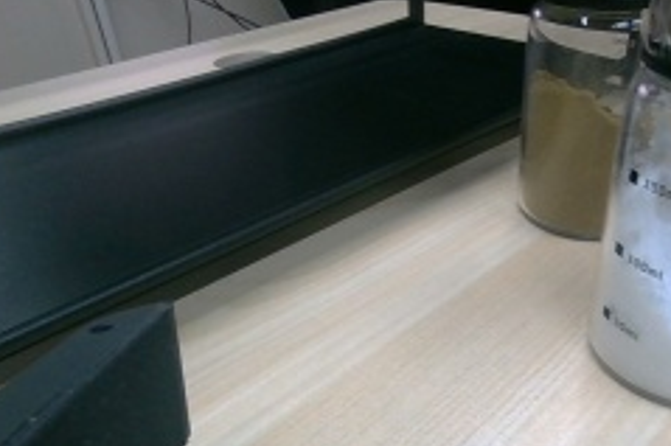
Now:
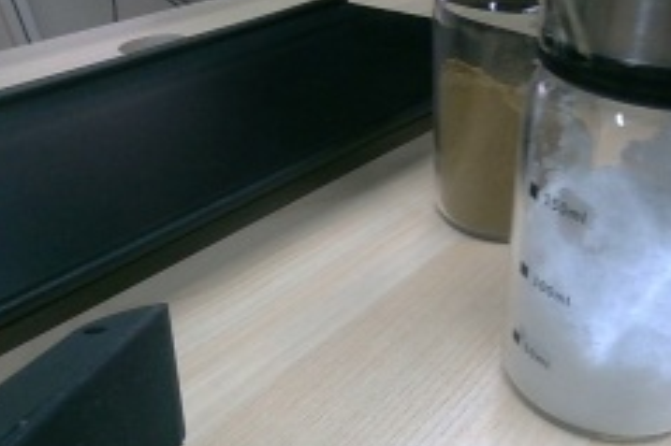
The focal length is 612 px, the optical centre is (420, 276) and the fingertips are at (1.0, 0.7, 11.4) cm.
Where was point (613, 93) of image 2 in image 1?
out of view
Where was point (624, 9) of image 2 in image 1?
out of view
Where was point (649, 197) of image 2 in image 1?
out of view
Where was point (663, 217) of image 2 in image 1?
out of view
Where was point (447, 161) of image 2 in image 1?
[533, 163]
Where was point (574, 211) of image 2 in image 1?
out of view
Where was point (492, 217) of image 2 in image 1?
[575, 215]
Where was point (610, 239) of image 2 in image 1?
out of view
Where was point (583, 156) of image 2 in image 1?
[669, 156]
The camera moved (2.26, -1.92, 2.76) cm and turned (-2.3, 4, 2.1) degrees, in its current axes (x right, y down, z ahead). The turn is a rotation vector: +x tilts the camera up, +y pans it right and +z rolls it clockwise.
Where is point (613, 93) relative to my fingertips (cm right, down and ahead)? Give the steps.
Same point in image 1: out of view, so can't triangulate
Estimated depth ≈ 15.6 cm
Right of the camera = (x - centre x) * depth / focal length = (613 - 420) * 15.6 / 612 = 4.9 cm
Down from the camera = (y - centre y) * depth / focal length = (93 - 276) * 15.6 / 612 = -4.7 cm
Offset = (right, down, depth) - fingertips = (4.9, -4.7, 15.6) - (1.0, 0.7, 11.4) = (3.9, -5.4, 4.2) cm
Would closing now pinch that exact spot? no
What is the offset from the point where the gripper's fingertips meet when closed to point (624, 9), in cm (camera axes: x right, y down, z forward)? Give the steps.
Same point in image 1: out of view, so can't triangulate
Estimated depth ≈ 14.5 cm
Right of the camera = (x - centre x) * depth / focal length = (624 - 420) * 14.5 / 612 = 4.8 cm
Down from the camera = (y - centre y) * depth / focal length = (9 - 276) * 14.5 / 612 = -6.3 cm
Offset = (right, down, depth) - fingertips = (4.8, -6.3, 14.5) - (1.0, 0.7, 11.4) = (3.8, -7.0, 3.1) cm
Would closing now pinch that exact spot? no
